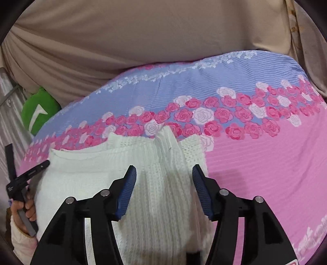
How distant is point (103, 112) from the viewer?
1.050 feet

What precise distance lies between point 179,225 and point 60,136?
0.461 metres

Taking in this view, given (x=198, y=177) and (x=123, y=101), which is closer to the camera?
(x=198, y=177)

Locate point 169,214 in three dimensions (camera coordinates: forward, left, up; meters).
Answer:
(0.101, -0.005, -0.071)

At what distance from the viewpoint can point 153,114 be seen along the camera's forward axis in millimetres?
249

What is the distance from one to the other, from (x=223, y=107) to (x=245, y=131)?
0.061 meters

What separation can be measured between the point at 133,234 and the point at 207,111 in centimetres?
21.0

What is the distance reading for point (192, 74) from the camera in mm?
290

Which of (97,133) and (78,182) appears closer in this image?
(78,182)

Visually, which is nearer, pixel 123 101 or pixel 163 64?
pixel 123 101

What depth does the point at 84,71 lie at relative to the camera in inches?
17.29

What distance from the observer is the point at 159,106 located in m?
0.258

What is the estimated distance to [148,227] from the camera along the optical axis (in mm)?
96

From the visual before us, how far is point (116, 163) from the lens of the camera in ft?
0.552

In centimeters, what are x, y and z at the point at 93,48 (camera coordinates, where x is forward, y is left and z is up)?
(32.8, 25.4, 32.0)

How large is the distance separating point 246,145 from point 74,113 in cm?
51.3

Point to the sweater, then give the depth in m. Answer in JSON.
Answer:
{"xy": [98, 177], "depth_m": 0.155}

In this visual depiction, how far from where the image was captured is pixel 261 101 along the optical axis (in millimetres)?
189
